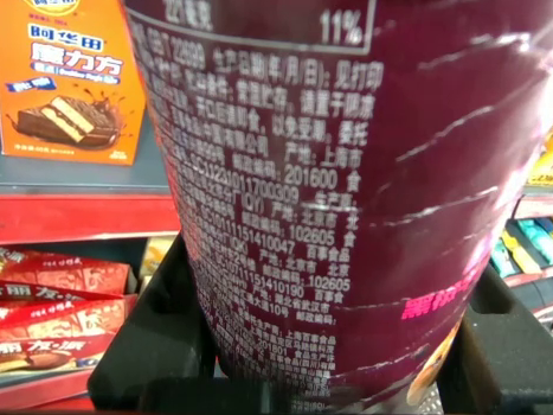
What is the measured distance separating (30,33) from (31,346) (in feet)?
1.38

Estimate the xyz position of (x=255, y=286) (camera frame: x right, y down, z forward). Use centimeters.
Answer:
(-0.4, 1.3, 6.3)

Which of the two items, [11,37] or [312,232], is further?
[11,37]

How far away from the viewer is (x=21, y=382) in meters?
0.56

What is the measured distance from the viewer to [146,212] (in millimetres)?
349

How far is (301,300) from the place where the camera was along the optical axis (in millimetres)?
62

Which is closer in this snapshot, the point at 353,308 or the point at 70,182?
the point at 353,308

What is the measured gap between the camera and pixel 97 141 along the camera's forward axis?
12.86 inches

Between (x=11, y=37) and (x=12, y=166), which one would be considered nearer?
(x=11, y=37)

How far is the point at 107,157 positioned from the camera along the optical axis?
0.34 metres

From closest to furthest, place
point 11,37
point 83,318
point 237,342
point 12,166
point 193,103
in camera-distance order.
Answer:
point 193,103 < point 237,342 < point 11,37 < point 12,166 < point 83,318

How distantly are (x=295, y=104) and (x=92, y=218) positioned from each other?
12.79 inches

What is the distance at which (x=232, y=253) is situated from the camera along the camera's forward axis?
0.06 metres

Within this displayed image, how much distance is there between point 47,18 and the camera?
25.2 centimetres

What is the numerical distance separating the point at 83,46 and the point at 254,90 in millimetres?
277

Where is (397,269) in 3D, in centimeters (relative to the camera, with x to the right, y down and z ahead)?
(1.7, 0.9, 5.7)

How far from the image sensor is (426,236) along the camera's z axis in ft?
0.17

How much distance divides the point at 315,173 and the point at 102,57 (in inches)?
11.12

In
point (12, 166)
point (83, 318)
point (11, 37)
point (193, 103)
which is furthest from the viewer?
point (83, 318)

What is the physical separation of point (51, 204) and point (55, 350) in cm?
32.2

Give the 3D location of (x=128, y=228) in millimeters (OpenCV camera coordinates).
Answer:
(-130, 18, 345)

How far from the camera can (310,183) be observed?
0.05m
